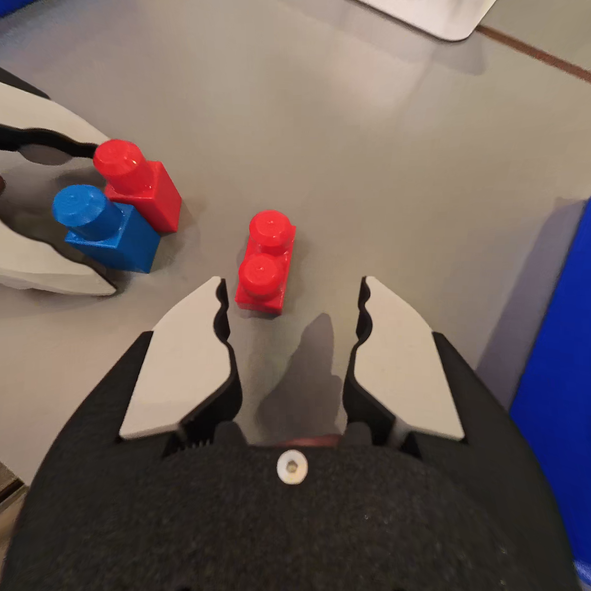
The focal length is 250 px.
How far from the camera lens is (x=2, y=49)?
24.2 cm

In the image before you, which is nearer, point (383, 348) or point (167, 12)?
point (383, 348)

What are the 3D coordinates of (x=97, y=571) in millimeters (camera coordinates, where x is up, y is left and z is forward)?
(-42, 30, 37)

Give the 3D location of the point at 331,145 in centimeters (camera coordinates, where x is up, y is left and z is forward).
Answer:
(14.0, -3.3, 23.0)

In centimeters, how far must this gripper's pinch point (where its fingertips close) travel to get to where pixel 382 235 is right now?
10.1

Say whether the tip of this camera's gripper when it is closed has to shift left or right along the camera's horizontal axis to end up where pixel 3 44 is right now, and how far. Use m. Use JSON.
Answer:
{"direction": "left", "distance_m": 0.287}

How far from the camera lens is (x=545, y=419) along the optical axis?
13.7 centimetres

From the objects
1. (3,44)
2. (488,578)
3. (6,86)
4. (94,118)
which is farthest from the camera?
(3,44)

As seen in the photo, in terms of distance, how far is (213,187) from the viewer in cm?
20.8

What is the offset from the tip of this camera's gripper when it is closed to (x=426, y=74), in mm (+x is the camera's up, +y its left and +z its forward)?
(230, -142, 125)

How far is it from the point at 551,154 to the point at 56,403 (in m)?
0.455

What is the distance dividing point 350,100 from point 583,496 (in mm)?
323

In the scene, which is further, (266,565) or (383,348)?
(383,348)

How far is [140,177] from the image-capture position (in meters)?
0.150

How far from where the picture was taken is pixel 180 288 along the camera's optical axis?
7.06 inches

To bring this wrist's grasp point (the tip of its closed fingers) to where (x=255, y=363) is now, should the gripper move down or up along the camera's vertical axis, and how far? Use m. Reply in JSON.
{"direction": "down", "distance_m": 0.055}

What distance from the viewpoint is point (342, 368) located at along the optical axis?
169 millimetres

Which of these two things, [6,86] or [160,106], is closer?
[6,86]

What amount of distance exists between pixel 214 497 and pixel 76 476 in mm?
31

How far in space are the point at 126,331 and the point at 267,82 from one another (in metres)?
0.267

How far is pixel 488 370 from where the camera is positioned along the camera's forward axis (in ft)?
0.569

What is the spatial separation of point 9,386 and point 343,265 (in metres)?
0.232

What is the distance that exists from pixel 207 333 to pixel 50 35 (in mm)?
390

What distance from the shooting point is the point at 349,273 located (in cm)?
19.1

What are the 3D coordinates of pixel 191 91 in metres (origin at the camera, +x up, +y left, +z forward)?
(0.198, 0.100, 0.241)

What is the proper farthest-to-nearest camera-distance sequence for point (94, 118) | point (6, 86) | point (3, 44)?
point (3, 44), point (94, 118), point (6, 86)

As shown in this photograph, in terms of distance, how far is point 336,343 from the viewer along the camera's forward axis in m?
0.174
